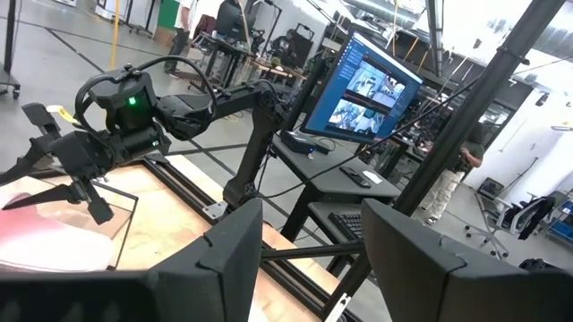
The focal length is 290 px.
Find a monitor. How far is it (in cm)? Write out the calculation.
Pixel: (371, 88)
Edge pixels: (343, 139), (387, 54)
Span in pixels = √((387 - 343)² + (139 - 54)²) = 96 px
Physical span ≈ 39.0 cm
Distance = focal length × physical span / span in pixels = 290 × 39.0 / 96 = 117.8 cm
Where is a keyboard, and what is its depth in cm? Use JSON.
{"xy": [346, 222], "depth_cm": 99.3}
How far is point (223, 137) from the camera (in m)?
3.723
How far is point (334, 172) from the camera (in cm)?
123.1
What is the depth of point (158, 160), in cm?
96.8
